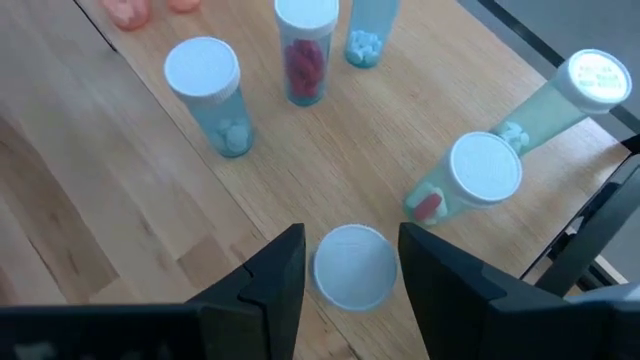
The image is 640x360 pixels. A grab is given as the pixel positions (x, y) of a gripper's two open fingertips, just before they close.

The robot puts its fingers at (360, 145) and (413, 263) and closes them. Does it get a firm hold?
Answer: No

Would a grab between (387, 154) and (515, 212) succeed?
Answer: Yes

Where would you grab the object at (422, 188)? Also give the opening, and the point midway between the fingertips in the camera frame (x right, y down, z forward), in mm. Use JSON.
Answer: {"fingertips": [[414, 145], [483, 238]], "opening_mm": 50, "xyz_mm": [53, 5, 142]}

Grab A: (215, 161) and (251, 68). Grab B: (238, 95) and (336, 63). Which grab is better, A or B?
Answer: A

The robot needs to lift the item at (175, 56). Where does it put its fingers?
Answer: [[166, 129], [271, 90]]

